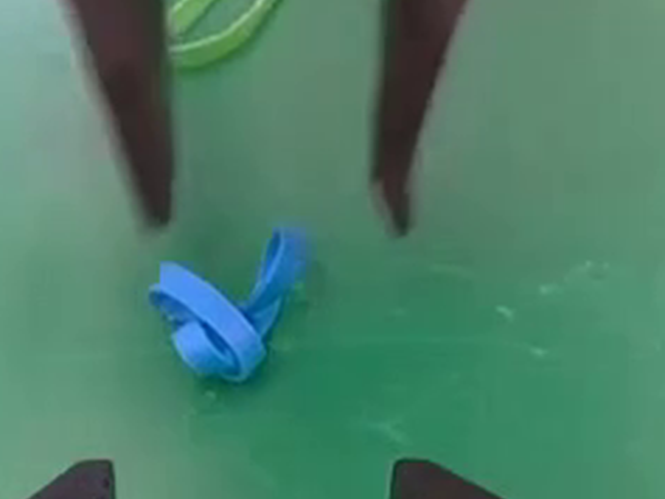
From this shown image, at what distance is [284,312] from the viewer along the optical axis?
19.4 cm

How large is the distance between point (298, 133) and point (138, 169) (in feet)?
0.22

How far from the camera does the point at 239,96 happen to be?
0.24 metres

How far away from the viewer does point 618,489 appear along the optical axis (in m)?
0.17

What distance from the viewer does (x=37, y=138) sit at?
233 millimetres

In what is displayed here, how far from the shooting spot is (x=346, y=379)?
0.18 m

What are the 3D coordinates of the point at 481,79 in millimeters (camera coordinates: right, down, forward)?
(36, -42, 248)

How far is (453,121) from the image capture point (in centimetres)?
23.6

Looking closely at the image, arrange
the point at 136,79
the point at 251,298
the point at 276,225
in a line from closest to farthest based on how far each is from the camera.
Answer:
the point at 136,79 < the point at 251,298 < the point at 276,225

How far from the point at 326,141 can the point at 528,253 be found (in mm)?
57

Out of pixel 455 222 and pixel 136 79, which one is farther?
pixel 455 222

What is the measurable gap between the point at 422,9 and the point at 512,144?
76 mm

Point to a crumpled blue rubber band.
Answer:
(225, 304)

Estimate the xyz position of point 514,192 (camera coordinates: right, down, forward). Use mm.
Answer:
(40, -12, 220)

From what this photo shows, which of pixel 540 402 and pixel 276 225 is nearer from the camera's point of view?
pixel 540 402

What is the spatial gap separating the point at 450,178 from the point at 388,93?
6.0cm

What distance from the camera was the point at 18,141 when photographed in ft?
0.76

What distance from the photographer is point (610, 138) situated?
0.23 meters
